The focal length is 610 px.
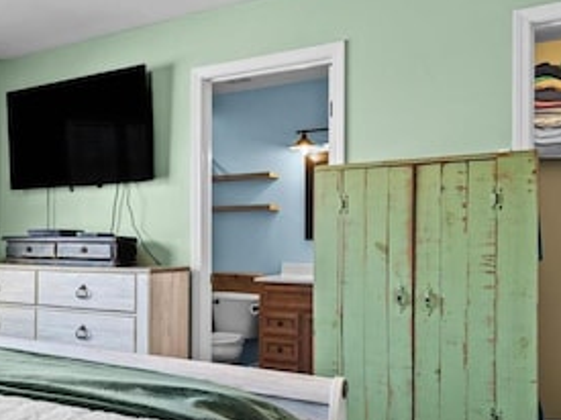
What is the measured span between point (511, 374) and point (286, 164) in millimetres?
2963

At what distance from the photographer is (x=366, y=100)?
10.6 feet

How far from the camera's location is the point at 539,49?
160 inches

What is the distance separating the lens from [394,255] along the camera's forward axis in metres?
2.59

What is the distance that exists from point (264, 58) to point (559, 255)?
6.73 feet

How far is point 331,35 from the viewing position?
3.29m

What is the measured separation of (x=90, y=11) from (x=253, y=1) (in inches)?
36.2

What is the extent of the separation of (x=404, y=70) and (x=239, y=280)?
2.29 m

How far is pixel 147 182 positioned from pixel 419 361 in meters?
1.93

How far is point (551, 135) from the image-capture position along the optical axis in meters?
3.90

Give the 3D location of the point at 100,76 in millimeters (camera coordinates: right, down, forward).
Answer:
(-1112, -826, 3678)

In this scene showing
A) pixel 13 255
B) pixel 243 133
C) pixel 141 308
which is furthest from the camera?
pixel 243 133

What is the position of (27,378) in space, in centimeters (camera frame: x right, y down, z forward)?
(-69, 46, 154)

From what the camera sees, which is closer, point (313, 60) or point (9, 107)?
point (313, 60)

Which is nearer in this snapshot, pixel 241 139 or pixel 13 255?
pixel 13 255

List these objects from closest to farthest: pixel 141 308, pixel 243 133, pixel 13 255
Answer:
1. pixel 141 308
2. pixel 13 255
3. pixel 243 133

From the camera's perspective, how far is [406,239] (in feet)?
8.45

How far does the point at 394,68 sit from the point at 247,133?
2.15 m

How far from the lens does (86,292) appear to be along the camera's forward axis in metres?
3.18

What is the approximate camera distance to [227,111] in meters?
5.21

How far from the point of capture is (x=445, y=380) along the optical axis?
2.47 metres

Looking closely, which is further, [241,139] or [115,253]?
[241,139]

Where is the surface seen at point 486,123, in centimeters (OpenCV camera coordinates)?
(88, -38, 299)
